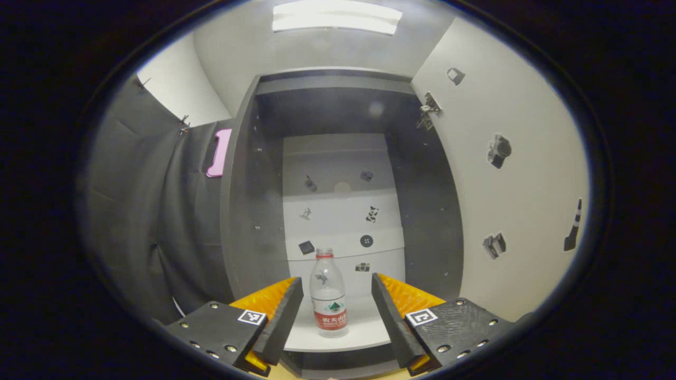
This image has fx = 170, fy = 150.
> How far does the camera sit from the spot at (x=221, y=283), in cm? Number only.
52.6
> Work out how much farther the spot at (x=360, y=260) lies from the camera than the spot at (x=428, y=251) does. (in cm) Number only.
11.0
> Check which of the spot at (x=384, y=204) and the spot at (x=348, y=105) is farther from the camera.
spot at (x=384, y=204)
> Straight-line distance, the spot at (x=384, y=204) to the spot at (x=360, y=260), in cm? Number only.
21.1
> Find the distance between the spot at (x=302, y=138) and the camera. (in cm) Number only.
57.5
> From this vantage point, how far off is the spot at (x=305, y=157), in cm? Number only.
55.2
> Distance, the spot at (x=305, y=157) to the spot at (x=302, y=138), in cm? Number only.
9.5
